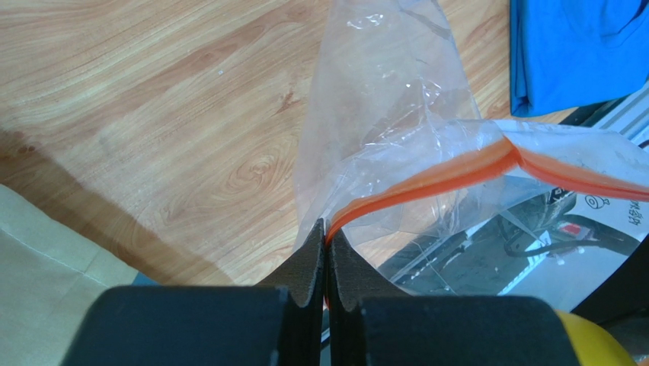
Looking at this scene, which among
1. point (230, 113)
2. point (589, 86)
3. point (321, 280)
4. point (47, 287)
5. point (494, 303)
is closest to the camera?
point (494, 303)

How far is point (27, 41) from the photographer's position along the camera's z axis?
219 mm

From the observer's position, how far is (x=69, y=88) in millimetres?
232

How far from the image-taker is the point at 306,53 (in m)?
0.290

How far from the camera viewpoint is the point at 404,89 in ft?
1.045

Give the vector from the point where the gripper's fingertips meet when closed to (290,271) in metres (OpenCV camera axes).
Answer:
(-0.010, 0.005, -0.059)

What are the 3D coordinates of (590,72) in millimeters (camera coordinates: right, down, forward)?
(321, -139, 400)

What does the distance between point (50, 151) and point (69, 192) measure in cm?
3.2

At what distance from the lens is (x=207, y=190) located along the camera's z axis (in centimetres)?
28.2

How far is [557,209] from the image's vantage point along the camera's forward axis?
0.418 m

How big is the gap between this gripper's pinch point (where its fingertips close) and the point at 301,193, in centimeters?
16.8

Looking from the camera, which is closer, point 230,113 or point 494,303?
point 494,303

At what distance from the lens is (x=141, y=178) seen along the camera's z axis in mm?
261

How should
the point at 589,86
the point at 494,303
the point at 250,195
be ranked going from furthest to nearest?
1. the point at 589,86
2. the point at 250,195
3. the point at 494,303

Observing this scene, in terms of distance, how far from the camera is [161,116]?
25.7 centimetres

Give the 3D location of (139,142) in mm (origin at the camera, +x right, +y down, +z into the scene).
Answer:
(-149, -34, 255)

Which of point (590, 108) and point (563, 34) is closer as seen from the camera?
point (563, 34)

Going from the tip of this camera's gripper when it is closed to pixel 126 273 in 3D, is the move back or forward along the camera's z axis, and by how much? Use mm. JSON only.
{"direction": "forward", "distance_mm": 72}

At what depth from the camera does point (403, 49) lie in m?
0.317

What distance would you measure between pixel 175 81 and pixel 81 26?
6.7 cm

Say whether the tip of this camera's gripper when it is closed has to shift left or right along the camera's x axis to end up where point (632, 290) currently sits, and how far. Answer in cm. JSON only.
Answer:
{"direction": "right", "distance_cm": 11.6}

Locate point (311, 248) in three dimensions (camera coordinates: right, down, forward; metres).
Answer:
(-0.006, 0.021, 0.110)

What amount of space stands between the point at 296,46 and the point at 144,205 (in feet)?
0.604

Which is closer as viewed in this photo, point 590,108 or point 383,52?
point 383,52

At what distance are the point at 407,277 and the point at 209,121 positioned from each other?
274 mm

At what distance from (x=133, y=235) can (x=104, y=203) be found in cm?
3.3

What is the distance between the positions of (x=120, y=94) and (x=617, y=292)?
0.315 meters
